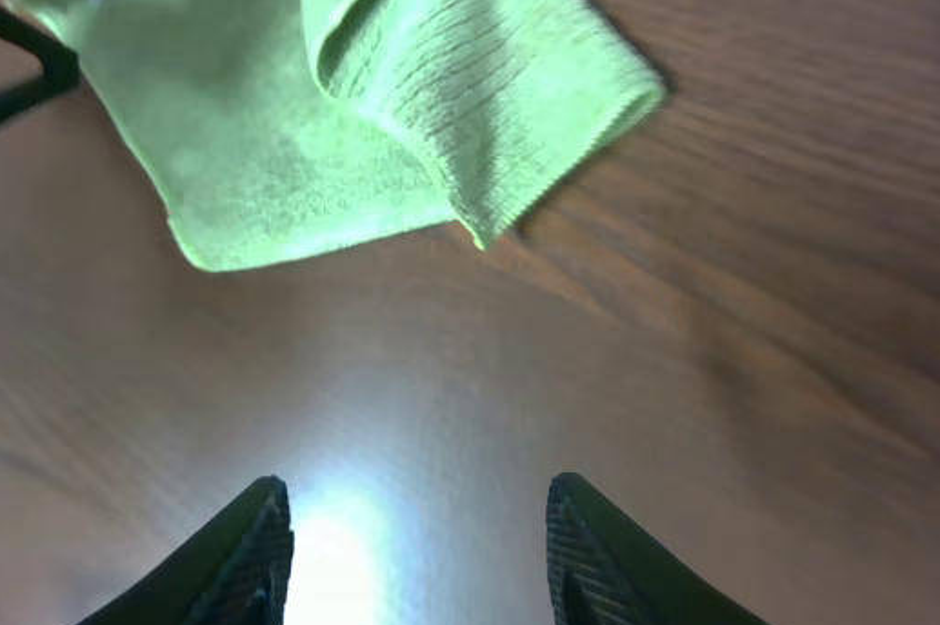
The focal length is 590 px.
**up or down in the cam view to aim at the green fabric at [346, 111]**
up

**how far do the fingers have to go forward to get to the green fabric
I need it in inches. Number only.**
8.3

**Relative to my fingertips, how far to the side is the green fabric? I need it in inches. Number only. Use signs: + is left.**
+1.2

